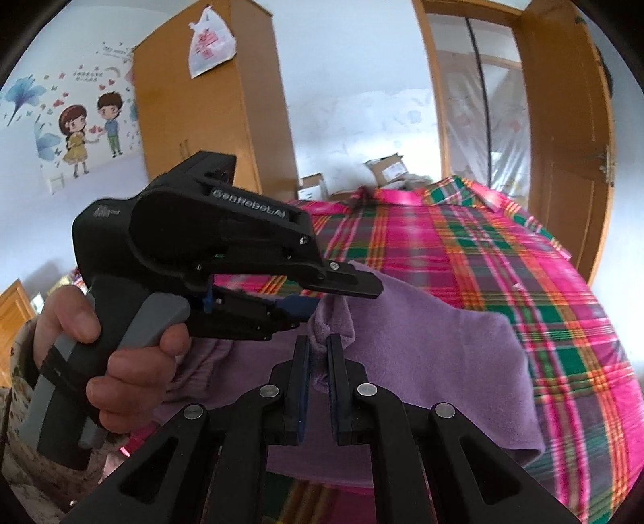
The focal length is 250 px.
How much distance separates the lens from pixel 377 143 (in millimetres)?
1361

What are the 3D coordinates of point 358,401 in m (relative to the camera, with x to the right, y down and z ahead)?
(0.012, 0.040, 0.073)

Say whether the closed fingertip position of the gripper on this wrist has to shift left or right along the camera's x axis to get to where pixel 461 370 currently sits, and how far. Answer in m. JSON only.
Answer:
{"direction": "right", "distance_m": 0.103}

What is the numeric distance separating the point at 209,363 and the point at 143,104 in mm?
1704

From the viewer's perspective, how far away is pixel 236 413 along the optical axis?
6.3cm

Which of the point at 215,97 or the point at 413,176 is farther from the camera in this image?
the point at 413,176

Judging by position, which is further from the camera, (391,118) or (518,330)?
(391,118)

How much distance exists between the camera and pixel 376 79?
1132 millimetres

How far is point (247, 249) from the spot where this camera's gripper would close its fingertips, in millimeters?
66

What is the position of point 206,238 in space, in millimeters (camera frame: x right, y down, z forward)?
(-55, -19, 110)

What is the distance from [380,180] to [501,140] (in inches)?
43.24

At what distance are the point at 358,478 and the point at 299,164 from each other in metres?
1.720

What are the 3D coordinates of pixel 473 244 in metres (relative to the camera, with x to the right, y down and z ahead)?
(0.270, -0.058, 0.378)

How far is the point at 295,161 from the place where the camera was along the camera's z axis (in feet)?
5.055

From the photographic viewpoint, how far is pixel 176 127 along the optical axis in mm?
1013

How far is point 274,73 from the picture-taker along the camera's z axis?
1140mm

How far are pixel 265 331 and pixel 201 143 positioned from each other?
126.4cm

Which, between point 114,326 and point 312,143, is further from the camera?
point 312,143

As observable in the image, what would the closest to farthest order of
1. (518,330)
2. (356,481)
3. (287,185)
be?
(356,481)
(518,330)
(287,185)

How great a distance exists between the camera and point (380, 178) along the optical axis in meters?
1.349

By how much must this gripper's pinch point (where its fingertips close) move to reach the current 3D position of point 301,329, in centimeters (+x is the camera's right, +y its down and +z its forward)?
(-2.0, 1.6, 11.5)

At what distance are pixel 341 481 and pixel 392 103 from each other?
65.16 inches

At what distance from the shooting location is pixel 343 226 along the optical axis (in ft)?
1.713

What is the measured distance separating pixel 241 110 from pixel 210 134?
21.1 centimetres

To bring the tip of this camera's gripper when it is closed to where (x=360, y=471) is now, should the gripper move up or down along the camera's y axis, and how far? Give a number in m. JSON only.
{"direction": "down", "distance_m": 0.087}

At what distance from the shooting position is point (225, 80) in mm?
845

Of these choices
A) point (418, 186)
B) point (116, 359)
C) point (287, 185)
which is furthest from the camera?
point (287, 185)
